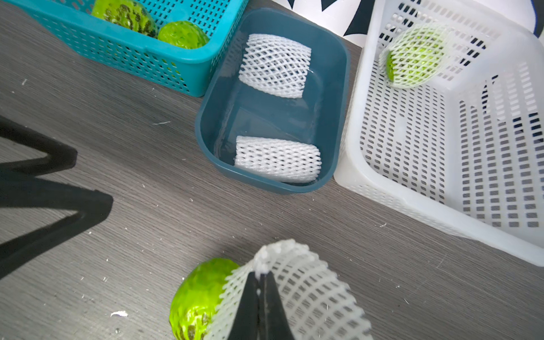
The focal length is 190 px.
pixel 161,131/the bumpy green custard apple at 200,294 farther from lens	pixel 161,131
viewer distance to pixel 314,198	26.4 centimeters
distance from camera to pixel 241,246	23.2 centimeters
